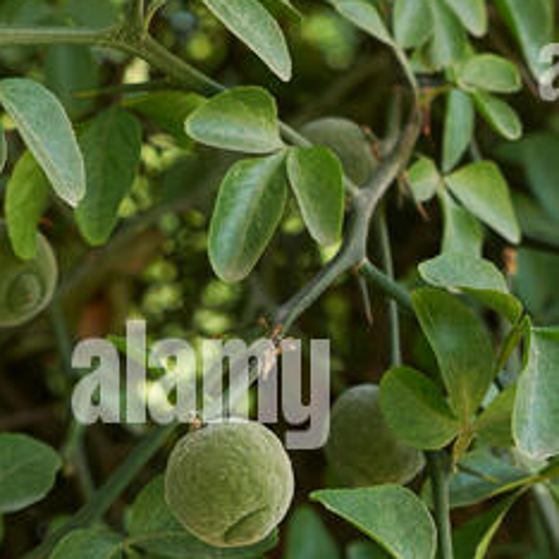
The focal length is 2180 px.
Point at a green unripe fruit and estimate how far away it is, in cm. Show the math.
Position in the image: (230, 483)
Edge pixels: (177, 519), (280, 447)
Apparent size = √((280 - 177)² + (519 - 447)²) = 126 px
Real size ≈ 3.0 cm
Distance = focal length · real size / apparent size = 2180 · 3.0 / 126 = 51.9 cm
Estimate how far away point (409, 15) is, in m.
0.649
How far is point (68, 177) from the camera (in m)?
0.519
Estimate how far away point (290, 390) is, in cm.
63.7
